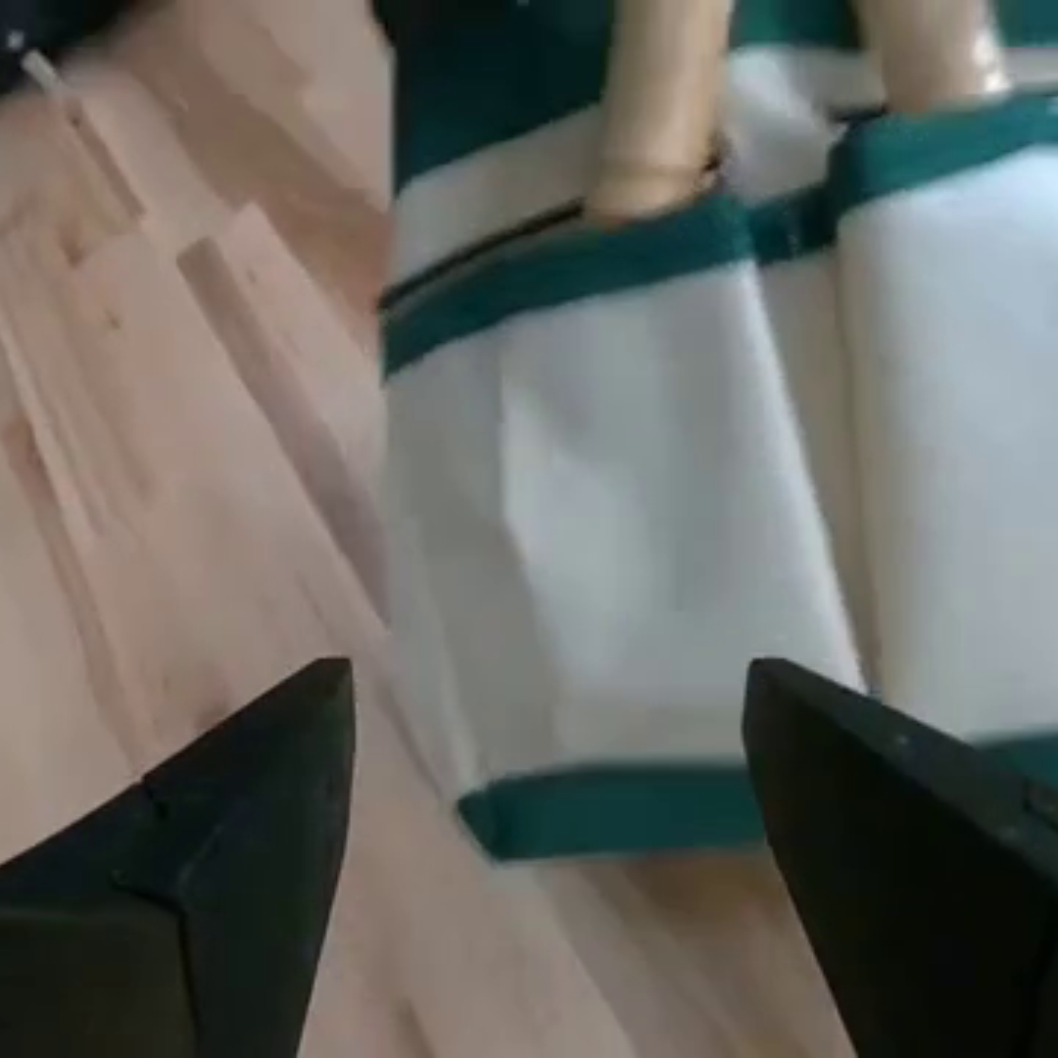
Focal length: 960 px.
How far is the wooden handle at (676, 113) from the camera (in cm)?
14.6
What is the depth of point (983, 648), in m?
0.15
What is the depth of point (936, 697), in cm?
15.2
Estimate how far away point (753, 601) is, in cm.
15.4
